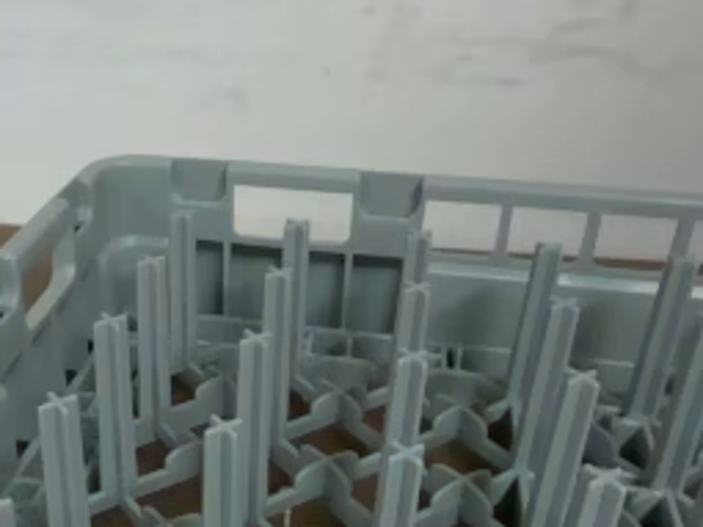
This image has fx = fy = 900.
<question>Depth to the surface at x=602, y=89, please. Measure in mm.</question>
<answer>595 millimeters from the camera.</answer>
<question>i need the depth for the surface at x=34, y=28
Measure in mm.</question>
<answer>Close to 569 millimeters.</answer>
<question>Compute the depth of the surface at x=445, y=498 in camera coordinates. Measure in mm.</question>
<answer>Around 361 millimeters.</answer>
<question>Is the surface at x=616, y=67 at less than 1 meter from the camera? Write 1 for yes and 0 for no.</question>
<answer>1</answer>
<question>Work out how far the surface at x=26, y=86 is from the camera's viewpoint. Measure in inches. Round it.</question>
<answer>It's roughly 23 inches from the lens.</answer>
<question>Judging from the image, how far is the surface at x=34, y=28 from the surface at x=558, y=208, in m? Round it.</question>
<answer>I get 0.35 meters.</answer>
